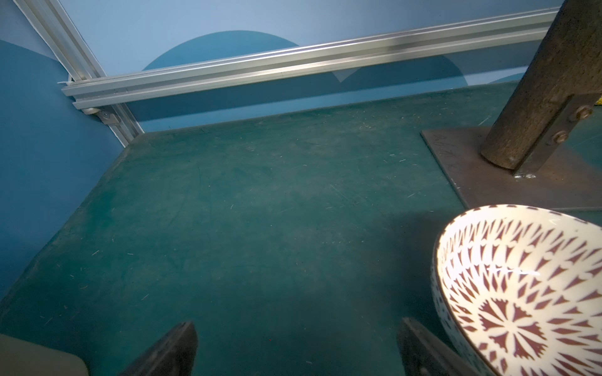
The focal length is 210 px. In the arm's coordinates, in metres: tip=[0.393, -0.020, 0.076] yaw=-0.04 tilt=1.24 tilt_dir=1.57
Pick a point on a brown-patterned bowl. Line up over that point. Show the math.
Brown-patterned bowl: at (517, 276)
Where the gripper would land: (307, 354)
Error right in the image ≈ 0.157 m
Error up in the image ≈ 0.041 m
Image right, in the arm's axes = (cos(yaw), sin(yaw)) = (cos(-0.04), sin(-0.04)) = (0.999, -0.040)
Image up, in the arm's axes = (-sin(yaw), cos(yaw)) = (0.040, 0.999)
Move = error right × image right + error up × image up = 0.157 × (0.999, -0.040) + 0.041 × (0.040, 0.999) = (0.158, 0.035) m
Goal = tip + move = (0.393, -0.020) + (0.158, 0.035) = (0.551, 0.015) m
Length of the move = √(0.158² + 0.035²) = 0.162 m
Lined up before moving (within 0.02 m)? 0.162 ≥ 0.02, so no
